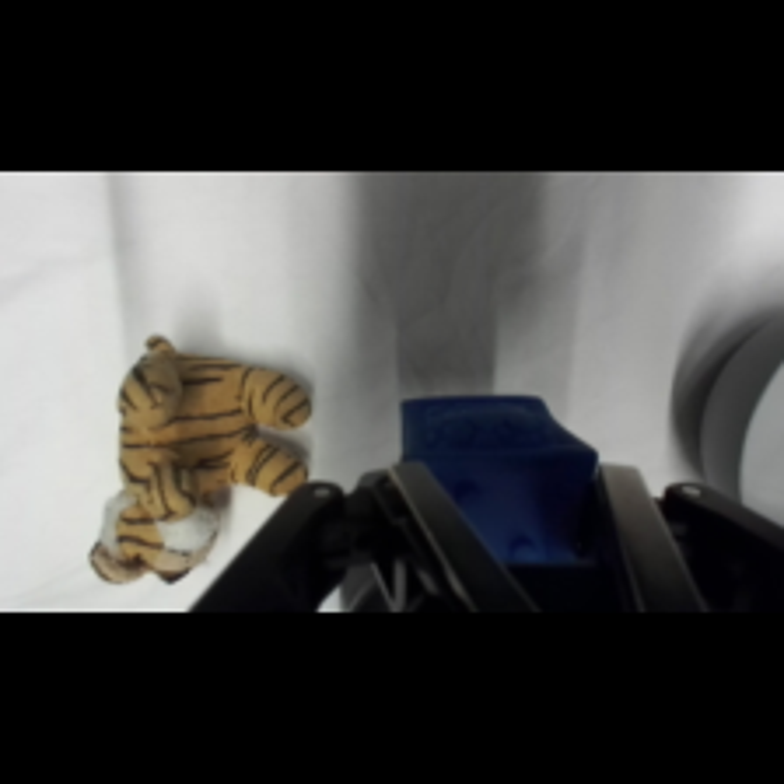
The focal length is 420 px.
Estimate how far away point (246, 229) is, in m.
0.237
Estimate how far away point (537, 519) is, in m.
0.121
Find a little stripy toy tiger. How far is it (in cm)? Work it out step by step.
Pixel: (190, 435)
Endpoints: (190, 567), (226, 360)
Size in pixels = sqrt((226 - 190)^2 + (567 - 360)^2) = 210 px
Real size ≈ 11.2 cm
Depth = focal length * real size / size in pixels = 420 * 11.2 / 210 = 22.4 cm
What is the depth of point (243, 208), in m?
0.234
